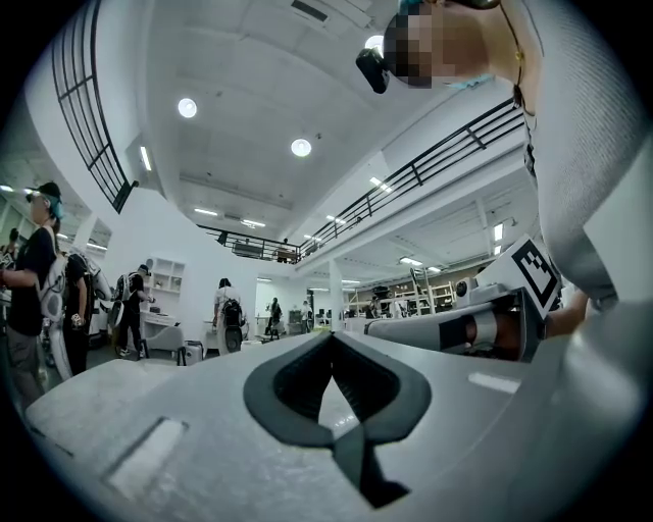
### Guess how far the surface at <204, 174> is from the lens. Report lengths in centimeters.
The z-distance from the camera to the surface at <204, 174> is 474.4 cm.

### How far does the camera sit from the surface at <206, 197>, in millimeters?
From the lens, the surface at <206, 197> is about 5820 mm away.

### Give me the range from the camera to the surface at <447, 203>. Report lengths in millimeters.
Seen from the camera, the surface at <447, 203> lies at a depth of 1999 mm.

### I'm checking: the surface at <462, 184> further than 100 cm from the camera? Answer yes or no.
Yes.

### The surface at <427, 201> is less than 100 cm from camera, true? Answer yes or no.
No.

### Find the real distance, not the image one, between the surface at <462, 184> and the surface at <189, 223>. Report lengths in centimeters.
From the surface at <462, 184> to the surface at <189, 223> it is 545.8 cm.

